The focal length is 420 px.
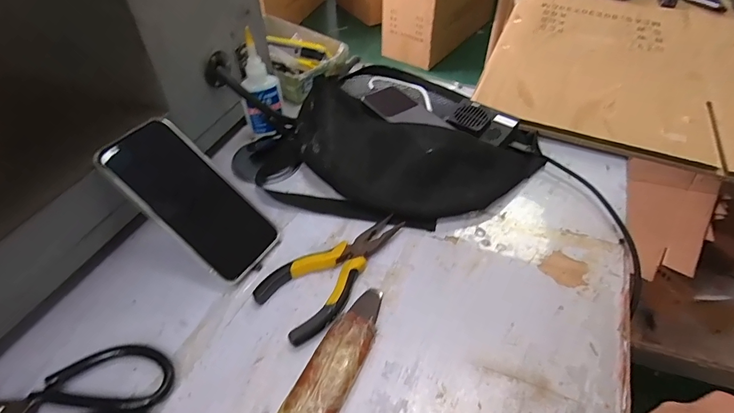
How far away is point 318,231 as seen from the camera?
0.433 meters

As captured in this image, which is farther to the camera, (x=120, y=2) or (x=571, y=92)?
(x=571, y=92)

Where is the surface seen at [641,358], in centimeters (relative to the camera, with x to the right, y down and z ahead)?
(67.8, 37.4, 103.6)

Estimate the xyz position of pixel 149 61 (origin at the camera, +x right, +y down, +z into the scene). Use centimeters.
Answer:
(-20.2, -13.5, 39.1)

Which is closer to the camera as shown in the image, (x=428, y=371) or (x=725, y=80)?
(x=428, y=371)

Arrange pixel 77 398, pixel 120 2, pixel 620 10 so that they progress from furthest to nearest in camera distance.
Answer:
pixel 620 10 > pixel 120 2 > pixel 77 398

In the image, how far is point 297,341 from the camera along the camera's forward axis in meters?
0.340

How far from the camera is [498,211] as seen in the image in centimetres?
45.1

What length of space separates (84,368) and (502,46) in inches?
25.71

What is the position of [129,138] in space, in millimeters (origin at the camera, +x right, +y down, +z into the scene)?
(-214, -61, 380)

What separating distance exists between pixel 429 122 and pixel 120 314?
354 mm

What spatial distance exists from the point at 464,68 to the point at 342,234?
1.815 m

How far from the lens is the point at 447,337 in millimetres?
355

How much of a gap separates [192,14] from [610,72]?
1.840ft

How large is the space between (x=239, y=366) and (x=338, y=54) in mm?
436

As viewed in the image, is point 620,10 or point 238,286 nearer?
point 238,286

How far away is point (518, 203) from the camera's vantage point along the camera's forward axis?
1.496 feet

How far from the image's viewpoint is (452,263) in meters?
0.405

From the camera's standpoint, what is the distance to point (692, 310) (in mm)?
1090

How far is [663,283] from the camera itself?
3.341 ft

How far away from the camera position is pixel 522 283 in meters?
0.390

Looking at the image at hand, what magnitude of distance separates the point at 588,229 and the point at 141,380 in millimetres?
432

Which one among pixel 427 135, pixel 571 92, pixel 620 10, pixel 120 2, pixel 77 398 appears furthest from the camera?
pixel 620 10
